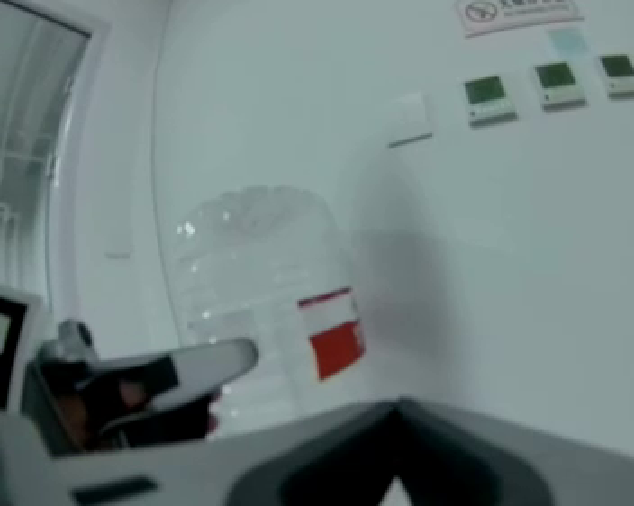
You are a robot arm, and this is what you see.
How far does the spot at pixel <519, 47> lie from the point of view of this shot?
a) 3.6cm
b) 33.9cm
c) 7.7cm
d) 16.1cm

b)

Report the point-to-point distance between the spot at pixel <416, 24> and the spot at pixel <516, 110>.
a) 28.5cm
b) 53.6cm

a)

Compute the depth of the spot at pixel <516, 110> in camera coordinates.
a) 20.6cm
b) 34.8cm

b)

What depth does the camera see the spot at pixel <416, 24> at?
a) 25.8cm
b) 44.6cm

b)

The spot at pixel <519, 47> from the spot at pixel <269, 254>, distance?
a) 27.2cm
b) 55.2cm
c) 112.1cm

b)

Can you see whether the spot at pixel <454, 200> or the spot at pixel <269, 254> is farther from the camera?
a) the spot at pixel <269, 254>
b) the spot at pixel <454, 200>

b)

